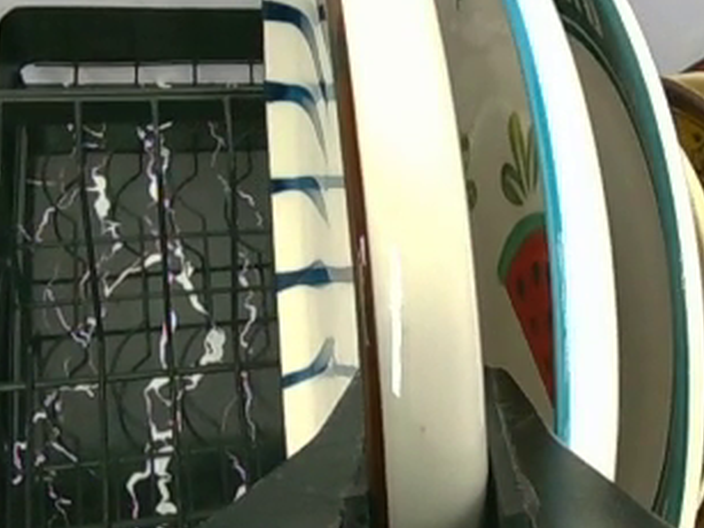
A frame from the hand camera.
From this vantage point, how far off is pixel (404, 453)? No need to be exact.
4 in.
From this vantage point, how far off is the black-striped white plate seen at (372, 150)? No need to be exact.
4 in.
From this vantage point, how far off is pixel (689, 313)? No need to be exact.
5 in.
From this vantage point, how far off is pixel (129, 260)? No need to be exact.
21 in.
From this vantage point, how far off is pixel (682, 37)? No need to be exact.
24 in.
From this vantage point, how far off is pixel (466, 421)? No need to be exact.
4 in.
